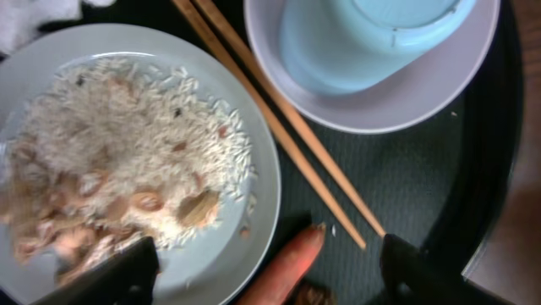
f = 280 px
In the camera picture, the vertical way to aim at the carrot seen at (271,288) is down.
Relative to where the jaws point in the wrist view, the dish seen at (385,108) is 2.9 cm up.
To bring the tool in line with the dish seen at (385,108), nudge it right.
The straight-line distance between the gripper tips and the black tray seen at (428,170) is 14.9 cm.
